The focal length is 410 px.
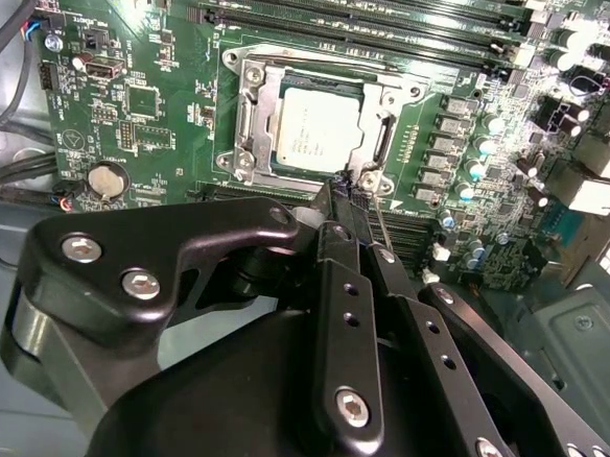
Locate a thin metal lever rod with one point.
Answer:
(383,231)

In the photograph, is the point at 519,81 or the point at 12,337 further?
the point at 519,81

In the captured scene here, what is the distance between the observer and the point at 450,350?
8.9 centimetres

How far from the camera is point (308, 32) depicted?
0.20 meters

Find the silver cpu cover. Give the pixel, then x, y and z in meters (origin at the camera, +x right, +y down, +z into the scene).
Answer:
[381,97], at (0.039, -0.066, 0.207)

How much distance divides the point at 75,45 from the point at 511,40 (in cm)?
21.0

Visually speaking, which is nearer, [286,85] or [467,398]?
[467,398]

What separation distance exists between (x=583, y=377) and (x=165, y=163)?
0.789 feet

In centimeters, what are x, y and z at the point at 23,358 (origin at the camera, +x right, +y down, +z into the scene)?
(-5.0, 2.3, 7.4)

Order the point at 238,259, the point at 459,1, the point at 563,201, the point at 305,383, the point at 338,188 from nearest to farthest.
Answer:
the point at 305,383 → the point at 238,259 → the point at 338,188 → the point at 459,1 → the point at 563,201

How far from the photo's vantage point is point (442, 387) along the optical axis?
7.5cm

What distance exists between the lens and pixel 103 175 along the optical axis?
23.5 cm

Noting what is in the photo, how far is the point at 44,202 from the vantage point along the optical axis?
26.9cm

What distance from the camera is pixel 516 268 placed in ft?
0.89

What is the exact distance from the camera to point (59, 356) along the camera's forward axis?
0.222 feet

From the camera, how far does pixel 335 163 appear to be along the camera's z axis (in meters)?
0.23

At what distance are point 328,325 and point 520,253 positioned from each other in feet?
0.75

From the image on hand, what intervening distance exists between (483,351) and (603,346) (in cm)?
13.5

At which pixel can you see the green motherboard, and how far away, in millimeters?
[164,116], 222 millimeters

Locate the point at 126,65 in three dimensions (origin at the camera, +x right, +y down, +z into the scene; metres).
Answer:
(-0.090, -0.083, 0.208)
